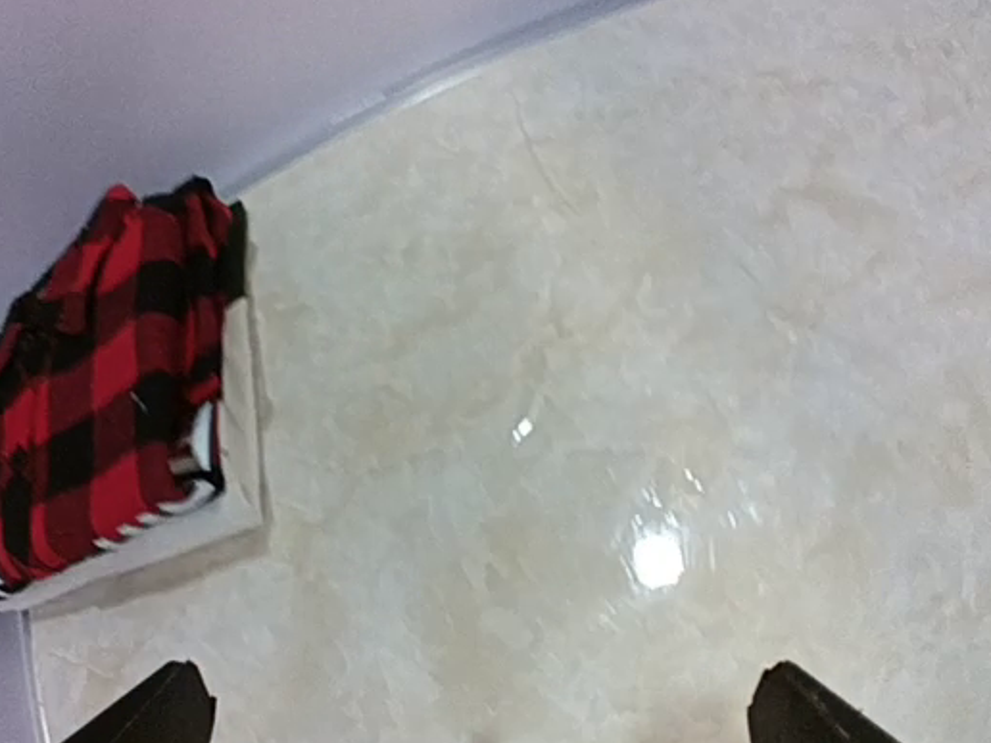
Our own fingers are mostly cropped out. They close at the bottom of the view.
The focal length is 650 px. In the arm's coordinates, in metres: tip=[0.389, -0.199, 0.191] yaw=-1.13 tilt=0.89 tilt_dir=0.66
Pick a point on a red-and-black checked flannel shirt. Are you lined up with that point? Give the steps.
Red-and-black checked flannel shirt: at (70, 423)
Spot straight below the gripper: (592, 675)
Error right in the image: about -0.246 m
Error up in the image: about 0.107 m
Image right, in the arm's axes = (cos(yaw), sin(yaw)) = (cos(-1.13), sin(-1.13)) = (0.427, -0.904)
Image up, in the arm's axes = (-sin(yaw), cos(yaw)) = (0.904, 0.427)
Move = error right * image right + error up * image up = -0.246 * (0.427, -0.904) + 0.107 * (0.904, 0.427) = (-0.008, 0.268) m
Goal = tip + move = (0.389, -0.199) + (-0.008, 0.268) = (0.381, 0.069) m
Length of the move = sqrt((-0.008)^2 + 0.268^2) = 0.268 m
Lined up (within 0.02 m)? 0.268 >= 0.02, so no
